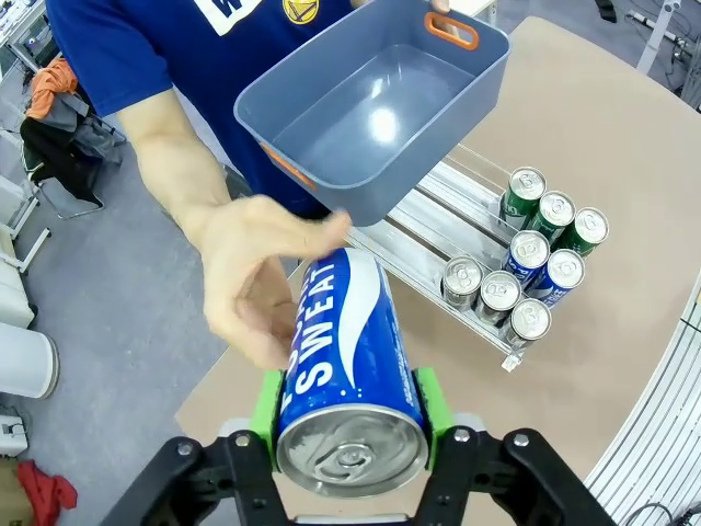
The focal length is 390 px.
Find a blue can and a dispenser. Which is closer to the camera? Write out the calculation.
Blue can: at (348, 367), depth: about 12.2 cm
Dispenser: at (432, 231), depth: about 64.0 cm
Depths: 12.2 < 64.0
Closer: blue can
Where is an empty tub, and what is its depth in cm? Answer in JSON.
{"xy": [378, 115], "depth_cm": 47.7}
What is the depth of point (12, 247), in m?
2.083
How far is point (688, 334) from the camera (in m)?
0.601
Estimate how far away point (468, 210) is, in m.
0.638
